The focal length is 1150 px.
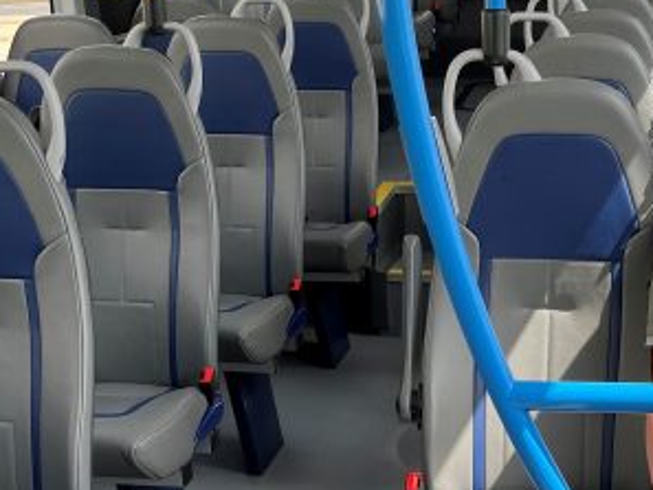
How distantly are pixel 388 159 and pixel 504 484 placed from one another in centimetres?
341

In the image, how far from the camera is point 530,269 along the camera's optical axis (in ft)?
6.75

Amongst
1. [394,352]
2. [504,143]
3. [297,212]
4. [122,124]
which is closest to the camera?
[504,143]

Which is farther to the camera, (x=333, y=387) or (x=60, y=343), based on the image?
(x=333, y=387)

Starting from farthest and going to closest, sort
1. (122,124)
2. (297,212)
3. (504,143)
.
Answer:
(297,212) → (122,124) → (504,143)

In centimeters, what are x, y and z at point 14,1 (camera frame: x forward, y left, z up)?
(506, 131, 103)

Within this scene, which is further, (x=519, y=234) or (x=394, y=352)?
(x=394, y=352)

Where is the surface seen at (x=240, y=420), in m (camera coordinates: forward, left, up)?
(3.11, 0.23, -0.47)

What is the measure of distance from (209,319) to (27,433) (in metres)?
0.67

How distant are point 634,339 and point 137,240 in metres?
1.25

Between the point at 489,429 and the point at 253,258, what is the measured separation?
130cm

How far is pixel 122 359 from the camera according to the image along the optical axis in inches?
109

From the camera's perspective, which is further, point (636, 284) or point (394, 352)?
point (394, 352)

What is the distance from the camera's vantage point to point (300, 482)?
3.08 m

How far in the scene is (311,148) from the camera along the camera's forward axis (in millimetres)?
3775

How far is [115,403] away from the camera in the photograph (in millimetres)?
2613

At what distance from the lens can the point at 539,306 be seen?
2.07 m

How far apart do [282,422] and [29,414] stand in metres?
1.40

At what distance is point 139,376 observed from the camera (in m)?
2.76

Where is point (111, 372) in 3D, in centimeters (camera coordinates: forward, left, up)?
(278, 50, -30)

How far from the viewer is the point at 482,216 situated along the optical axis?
2054 mm

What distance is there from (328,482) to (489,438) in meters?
1.05

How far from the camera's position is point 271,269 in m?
3.25
